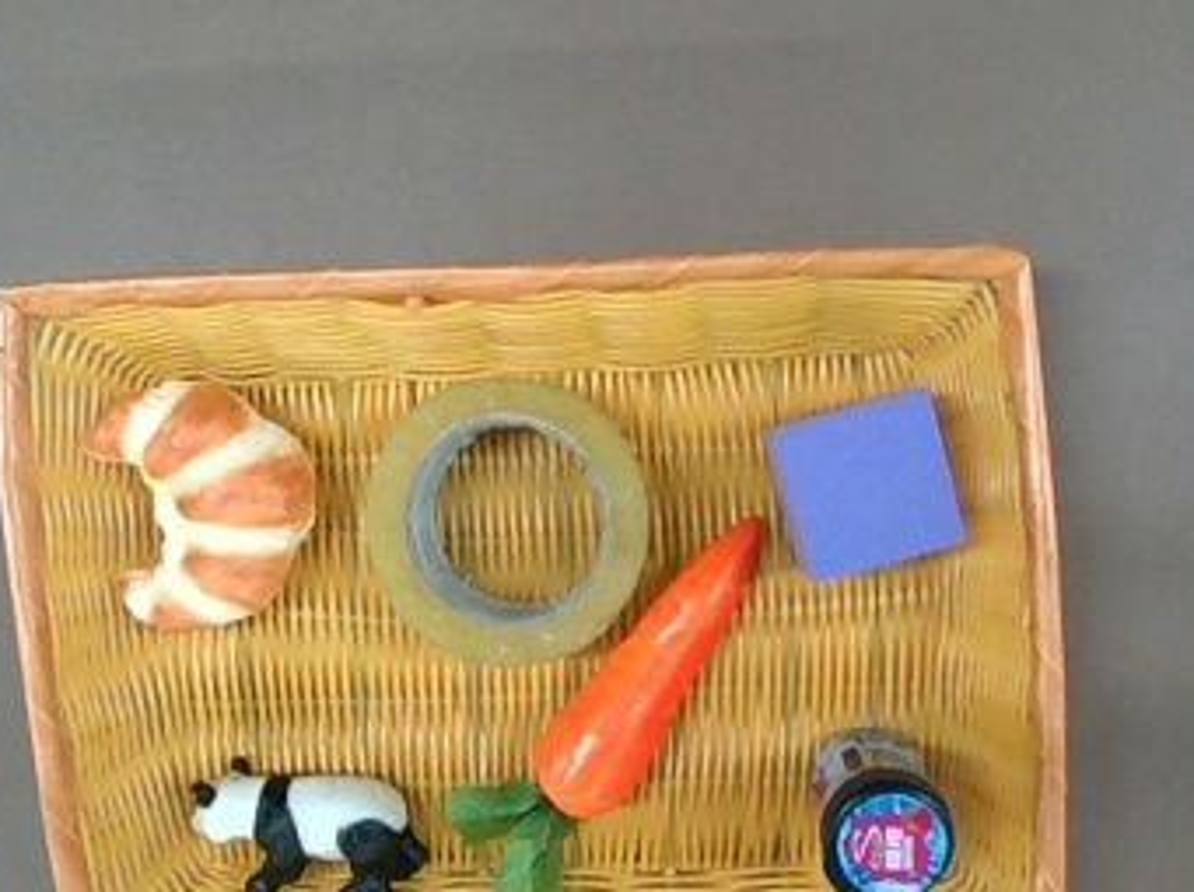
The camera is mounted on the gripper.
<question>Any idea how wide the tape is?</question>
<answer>roughly 10.8 cm</answer>
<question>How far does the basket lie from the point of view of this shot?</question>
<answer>roughly 57.3 cm</answer>
